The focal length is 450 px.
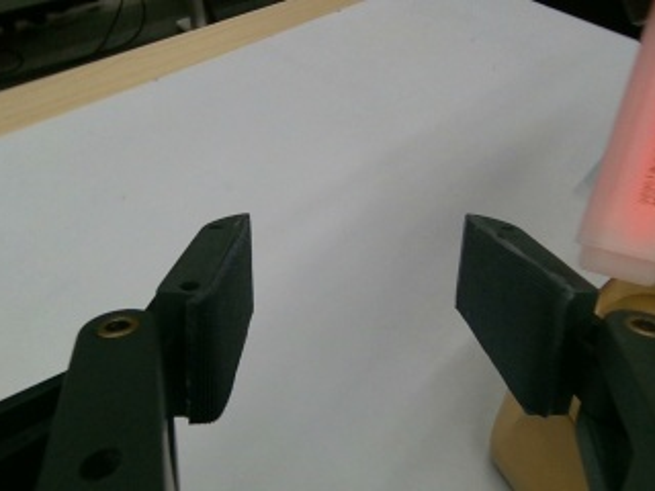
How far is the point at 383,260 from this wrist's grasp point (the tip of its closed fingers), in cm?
13.6

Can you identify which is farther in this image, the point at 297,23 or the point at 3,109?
the point at 297,23

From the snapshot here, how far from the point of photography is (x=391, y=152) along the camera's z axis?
12.15 inches

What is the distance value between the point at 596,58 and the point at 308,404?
41.2 cm

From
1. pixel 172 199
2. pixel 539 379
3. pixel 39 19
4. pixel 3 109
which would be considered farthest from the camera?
pixel 39 19

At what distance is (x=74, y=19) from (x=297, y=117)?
1.836m

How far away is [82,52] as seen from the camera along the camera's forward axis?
1.545 metres

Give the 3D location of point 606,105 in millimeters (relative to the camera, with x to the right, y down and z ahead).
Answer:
(226, -114, 357)

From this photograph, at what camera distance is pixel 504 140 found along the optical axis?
0.322 meters

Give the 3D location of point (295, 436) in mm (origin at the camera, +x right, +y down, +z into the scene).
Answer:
(-13, 81, 186)

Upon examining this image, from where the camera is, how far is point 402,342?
21.6 cm

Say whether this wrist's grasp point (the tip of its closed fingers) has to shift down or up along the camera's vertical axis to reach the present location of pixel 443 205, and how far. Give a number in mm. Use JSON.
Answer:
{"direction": "up", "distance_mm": 32}

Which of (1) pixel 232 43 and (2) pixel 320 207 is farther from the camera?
(1) pixel 232 43

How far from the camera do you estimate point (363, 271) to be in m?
0.242

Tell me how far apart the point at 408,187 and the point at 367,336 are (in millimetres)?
112

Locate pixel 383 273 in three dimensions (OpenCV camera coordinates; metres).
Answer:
(0.031, 0.015, 0.242)

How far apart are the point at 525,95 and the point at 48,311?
1.205 feet

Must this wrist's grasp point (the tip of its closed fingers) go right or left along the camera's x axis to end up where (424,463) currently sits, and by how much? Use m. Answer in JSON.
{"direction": "right", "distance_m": 0.030}

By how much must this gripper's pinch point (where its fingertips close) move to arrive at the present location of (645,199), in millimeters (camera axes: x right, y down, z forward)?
(79, -20, 10)

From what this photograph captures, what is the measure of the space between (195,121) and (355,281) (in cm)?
17.8

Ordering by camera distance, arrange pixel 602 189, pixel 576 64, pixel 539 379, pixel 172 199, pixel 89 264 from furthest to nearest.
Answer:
pixel 576 64 → pixel 172 199 → pixel 89 264 → pixel 602 189 → pixel 539 379

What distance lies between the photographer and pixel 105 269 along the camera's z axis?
0.238 meters

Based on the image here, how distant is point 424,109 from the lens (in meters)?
0.342

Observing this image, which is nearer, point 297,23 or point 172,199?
point 172,199

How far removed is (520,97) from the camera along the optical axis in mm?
360

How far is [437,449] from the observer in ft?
0.607

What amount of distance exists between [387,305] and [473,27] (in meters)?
0.343
